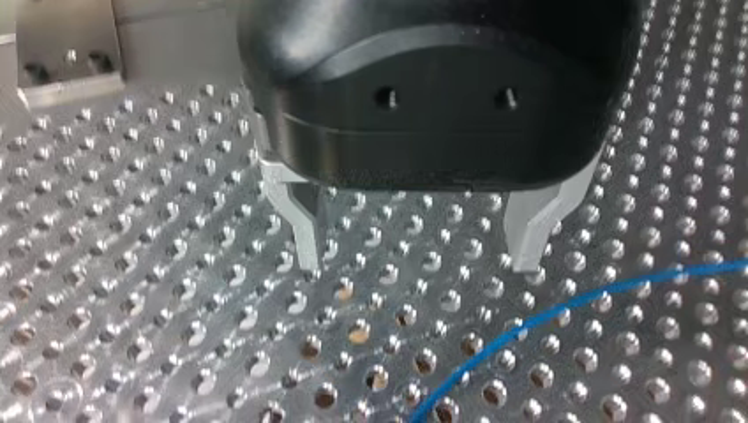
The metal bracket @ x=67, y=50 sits 28.0 centimetres from the camera.
